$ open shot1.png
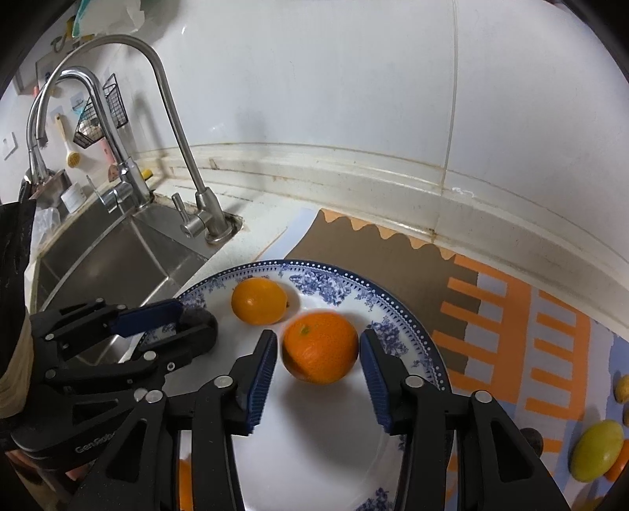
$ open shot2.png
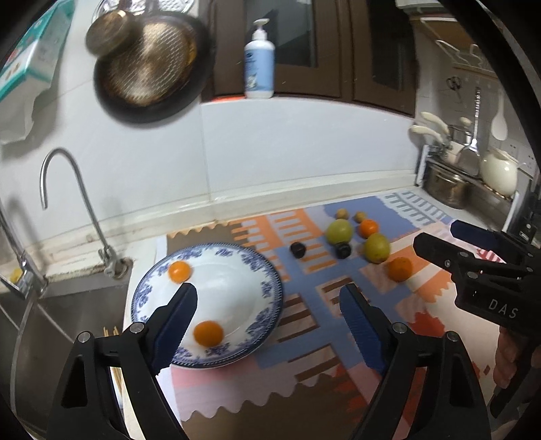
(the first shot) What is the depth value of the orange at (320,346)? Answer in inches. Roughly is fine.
4
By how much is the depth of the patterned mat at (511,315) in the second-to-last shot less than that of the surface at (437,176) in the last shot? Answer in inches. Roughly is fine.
14
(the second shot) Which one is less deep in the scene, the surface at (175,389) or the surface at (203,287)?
surface at (175,389)
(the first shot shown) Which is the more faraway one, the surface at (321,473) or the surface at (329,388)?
surface at (329,388)
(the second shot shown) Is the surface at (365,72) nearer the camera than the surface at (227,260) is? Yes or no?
No.
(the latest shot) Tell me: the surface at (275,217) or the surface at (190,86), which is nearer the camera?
surface at (190,86)
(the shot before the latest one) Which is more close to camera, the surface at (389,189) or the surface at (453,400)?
surface at (453,400)
